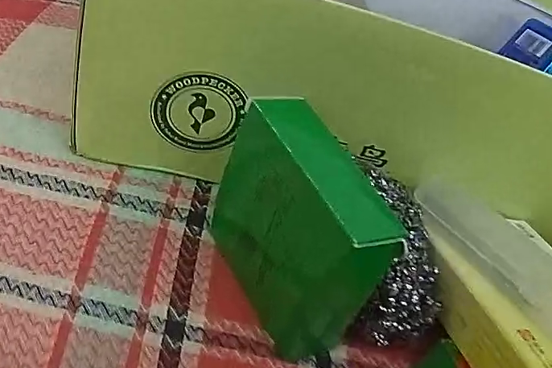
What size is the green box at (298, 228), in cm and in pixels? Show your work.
True size: about 6.7 cm
Edges: (236, 139), (358, 313)
Apparent size = sqrt((358 - 236)^2 + (313 - 139)^2) = 213 px
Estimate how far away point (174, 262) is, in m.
0.21
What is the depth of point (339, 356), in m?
0.20
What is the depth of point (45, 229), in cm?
20.1
